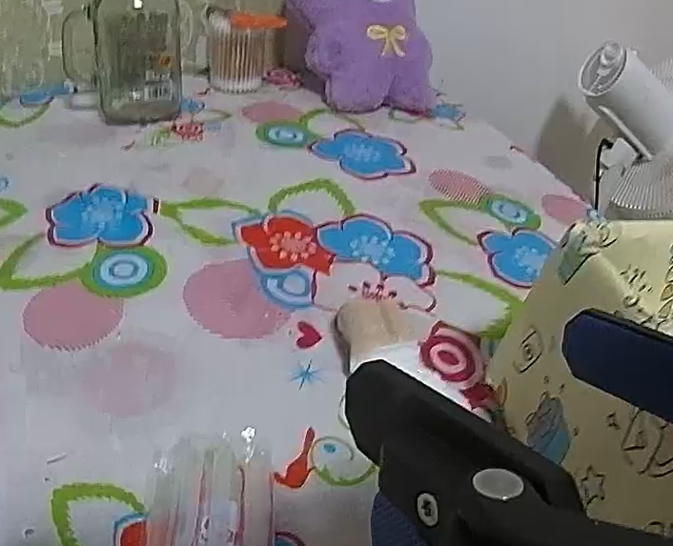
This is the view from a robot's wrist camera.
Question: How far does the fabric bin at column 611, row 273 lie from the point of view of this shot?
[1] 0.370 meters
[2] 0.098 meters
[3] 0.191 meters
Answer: [3]

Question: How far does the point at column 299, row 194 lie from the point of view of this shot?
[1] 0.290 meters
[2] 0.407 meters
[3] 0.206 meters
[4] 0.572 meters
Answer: [2]

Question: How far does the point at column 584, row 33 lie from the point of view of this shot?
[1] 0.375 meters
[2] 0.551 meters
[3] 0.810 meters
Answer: [3]

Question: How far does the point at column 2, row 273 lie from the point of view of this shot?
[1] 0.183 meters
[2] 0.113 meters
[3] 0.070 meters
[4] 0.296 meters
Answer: [4]

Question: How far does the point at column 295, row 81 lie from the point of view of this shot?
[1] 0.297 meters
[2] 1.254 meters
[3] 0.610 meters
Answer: [3]

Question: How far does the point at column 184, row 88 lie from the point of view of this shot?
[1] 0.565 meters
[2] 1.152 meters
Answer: [1]

